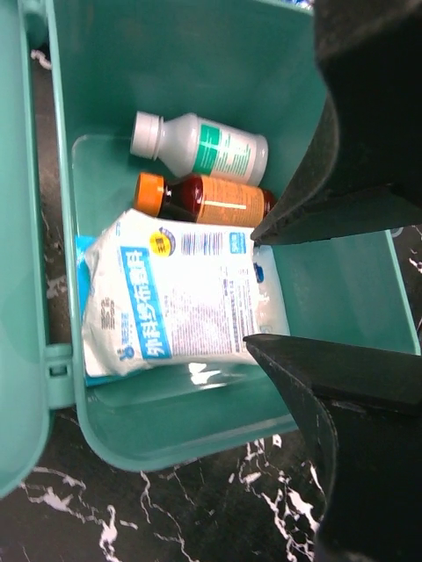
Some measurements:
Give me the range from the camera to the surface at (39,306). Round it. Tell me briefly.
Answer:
The depth of the surface at (39,306) is 12 centimeters.
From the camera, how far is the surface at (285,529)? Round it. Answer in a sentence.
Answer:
Relative to the camera, the surface at (285,529) sits at a depth of 25 centimeters.
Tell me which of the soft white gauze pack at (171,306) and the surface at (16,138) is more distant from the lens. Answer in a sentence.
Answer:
Ranking the soft white gauze pack at (171,306) and the surface at (16,138) by depth, the farther comes out as the soft white gauze pack at (171,306).
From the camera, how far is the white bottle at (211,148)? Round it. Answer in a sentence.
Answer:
Measured from the camera, the white bottle at (211,148) is 25 centimeters away.
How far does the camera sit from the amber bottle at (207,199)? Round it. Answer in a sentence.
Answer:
From where the picture was taken, the amber bottle at (207,199) is about 23 centimeters away.
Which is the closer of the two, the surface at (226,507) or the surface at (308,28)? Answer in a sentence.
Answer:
Between the surface at (226,507) and the surface at (308,28), the one more in the foreground is the surface at (308,28).
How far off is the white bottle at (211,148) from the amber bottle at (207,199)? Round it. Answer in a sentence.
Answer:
The amber bottle at (207,199) and the white bottle at (211,148) are 4 centimeters apart.
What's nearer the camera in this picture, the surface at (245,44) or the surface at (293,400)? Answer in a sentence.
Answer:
Comparing the surface at (245,44) and the surface at (293,400), the smaller distance from the camera belongs to the surface at (293,400).
